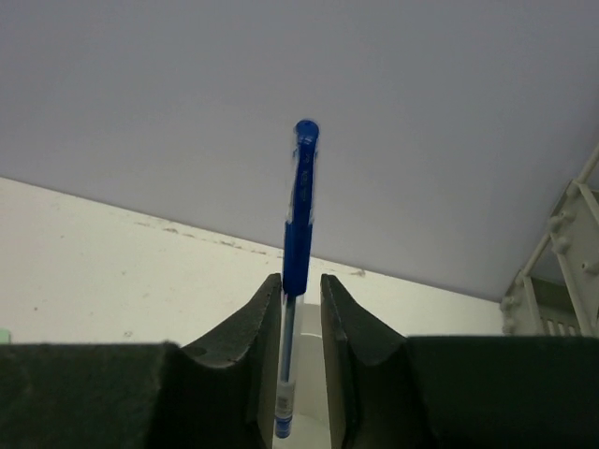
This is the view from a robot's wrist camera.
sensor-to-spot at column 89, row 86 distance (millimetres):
383
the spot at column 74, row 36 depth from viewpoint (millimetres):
354
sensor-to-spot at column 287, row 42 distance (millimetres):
303
